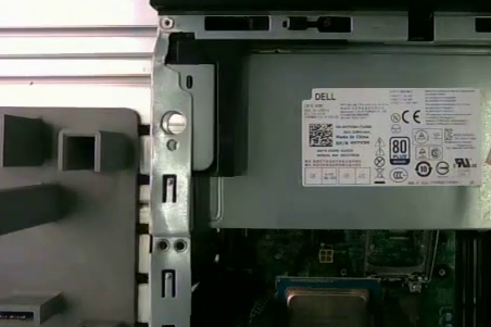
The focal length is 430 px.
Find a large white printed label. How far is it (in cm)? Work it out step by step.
Position in the image: (366, 136)
Opposite edges: (302, 137), (479, 137)
Apparent size = 479 - 302 = 177 px
Actual size ≈ 7.7 cm
Distance from the camera = focal length · actual size / apparent size = 430 · 7.7 / 177 = 18.7 cm
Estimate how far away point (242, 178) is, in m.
0.186
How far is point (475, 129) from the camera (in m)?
0.186
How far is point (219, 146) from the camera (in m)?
0.176
